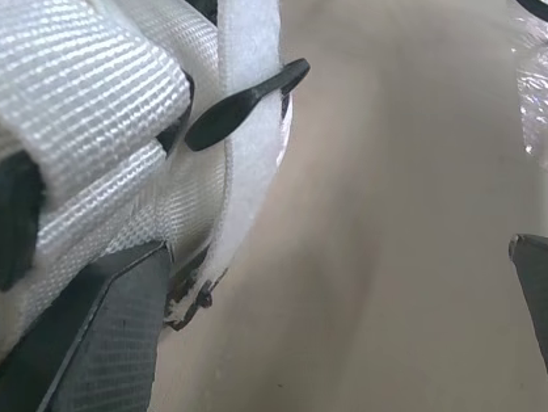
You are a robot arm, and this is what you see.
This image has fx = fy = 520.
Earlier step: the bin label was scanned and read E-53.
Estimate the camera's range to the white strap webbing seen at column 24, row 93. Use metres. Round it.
0.06
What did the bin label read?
The bin label read E-53.
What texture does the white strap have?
The white strap has a woven, ribbed texture.
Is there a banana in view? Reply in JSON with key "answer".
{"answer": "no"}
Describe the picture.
A close-up wrist-camera view shows folded white woven straps with a black pull tab on the left, dark gripper fingers at the edges, and a plain beige-grey surface.
